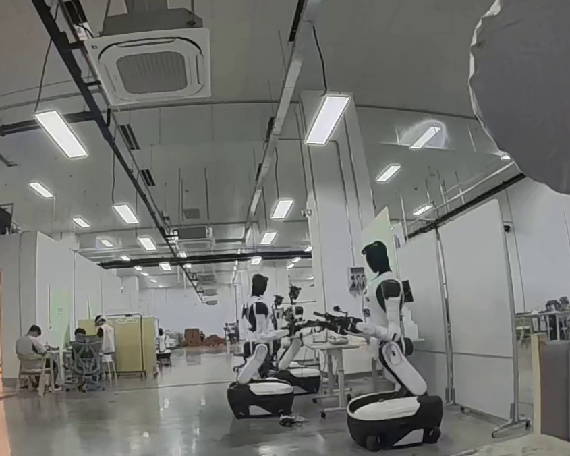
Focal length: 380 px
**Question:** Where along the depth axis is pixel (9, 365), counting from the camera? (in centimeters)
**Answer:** 563.1 centimeters

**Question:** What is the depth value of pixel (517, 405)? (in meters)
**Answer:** 2.453 meters

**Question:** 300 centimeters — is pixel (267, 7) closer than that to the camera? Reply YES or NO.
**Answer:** NO

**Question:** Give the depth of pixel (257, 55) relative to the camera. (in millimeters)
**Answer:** 6112 millimeters

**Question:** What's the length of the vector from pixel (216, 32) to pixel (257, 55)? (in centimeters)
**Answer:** 85.6 centimeters

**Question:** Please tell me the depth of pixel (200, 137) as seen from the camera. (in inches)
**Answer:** 317.3 inches

